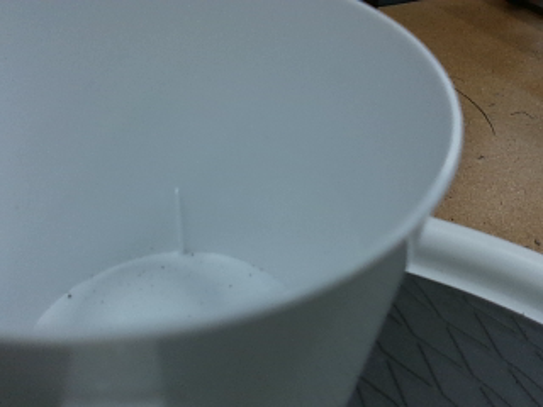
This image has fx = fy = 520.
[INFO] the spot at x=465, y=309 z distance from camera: 5.4 inches
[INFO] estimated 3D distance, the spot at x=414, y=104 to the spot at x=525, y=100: 24.2 inches
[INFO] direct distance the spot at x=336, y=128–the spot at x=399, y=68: 0.9 inches
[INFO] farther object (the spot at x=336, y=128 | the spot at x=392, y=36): The spot at x=336, y=128
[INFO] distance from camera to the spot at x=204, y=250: 5.2 inches
